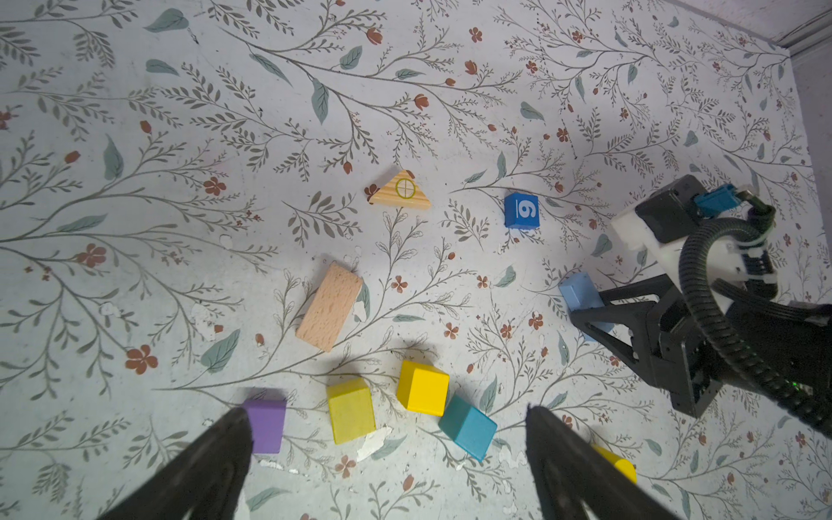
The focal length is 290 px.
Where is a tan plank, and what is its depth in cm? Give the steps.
Location: (330, 306)
Edges: (313, 298), (348, 315)
Span in the image = sqrt((348 - 313)^2 + (315 - 298)^2) = 39 px
Actual span: about 2.9 cm
Distance = focal length * actual span / span in the image = 290 * 2.9 / 39 = 21.6 cm
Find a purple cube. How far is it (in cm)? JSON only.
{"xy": [265, 425], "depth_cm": 20.5}
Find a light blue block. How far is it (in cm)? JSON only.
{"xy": [577, 291], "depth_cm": 29.3}
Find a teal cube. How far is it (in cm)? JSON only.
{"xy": [469, 427], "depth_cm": 23.0}
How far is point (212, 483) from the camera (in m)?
0.07
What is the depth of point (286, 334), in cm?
23.2
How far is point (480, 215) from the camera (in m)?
0.29
